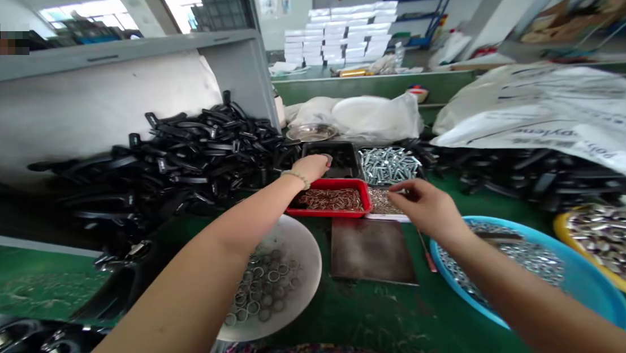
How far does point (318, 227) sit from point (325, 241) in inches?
2.03

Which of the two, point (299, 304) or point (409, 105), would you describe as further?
point (409, 105)

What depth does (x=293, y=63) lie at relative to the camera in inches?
66.37

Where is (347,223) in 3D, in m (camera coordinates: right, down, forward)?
(0.076, 0.145, 0.408)

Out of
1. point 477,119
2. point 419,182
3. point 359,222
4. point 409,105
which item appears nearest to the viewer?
point 419,182

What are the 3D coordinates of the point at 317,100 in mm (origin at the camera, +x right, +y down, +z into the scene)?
(16, -417, 745)

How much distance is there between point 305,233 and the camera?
37.9 cm

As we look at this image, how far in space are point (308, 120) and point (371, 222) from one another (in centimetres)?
55.6

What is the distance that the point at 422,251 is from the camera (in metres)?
0.365

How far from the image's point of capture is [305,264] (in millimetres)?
333

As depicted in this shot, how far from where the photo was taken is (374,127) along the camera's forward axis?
624 millimetres

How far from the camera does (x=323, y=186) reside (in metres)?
0.477

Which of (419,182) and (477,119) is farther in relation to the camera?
(477,119)

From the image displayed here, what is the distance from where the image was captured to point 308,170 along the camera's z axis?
0.340m

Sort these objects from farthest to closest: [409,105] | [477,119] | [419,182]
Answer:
[409,105]
[477,119]
[419,182]

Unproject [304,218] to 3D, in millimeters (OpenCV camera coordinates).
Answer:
(-24, 147, 445)

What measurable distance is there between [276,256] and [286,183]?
214 mm

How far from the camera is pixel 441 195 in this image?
254 millimetres

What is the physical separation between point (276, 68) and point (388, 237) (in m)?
2.003

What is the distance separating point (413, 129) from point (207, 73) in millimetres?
648

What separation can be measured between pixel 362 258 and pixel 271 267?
181 millimetres

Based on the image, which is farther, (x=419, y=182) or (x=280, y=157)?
(x=280, y=157)

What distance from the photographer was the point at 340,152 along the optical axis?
609 mm
